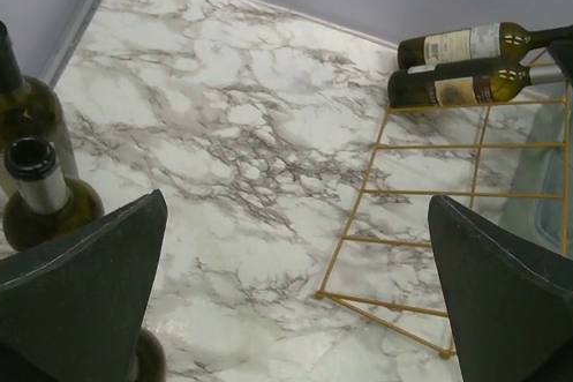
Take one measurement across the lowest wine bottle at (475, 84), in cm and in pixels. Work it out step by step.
Physical size ≈ 6.4 cm
Edges: (473, 61), (477, 101)
Size in pixels = √((477 − 473)² + (101 − 61)²) = 40 px
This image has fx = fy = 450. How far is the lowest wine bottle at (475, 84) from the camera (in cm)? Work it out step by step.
Distance = focal length × physical size / size in pixels = 450 × 6.4 / 40 = 72.0 cm
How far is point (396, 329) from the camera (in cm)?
60.5
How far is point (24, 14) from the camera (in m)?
0.575
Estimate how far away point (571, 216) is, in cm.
59.3
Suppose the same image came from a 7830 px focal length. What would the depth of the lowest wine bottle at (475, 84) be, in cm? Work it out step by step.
Distance = focal length × physical size / size in pixels = 7830 × 6.4 / 40 = 1252.8 cm
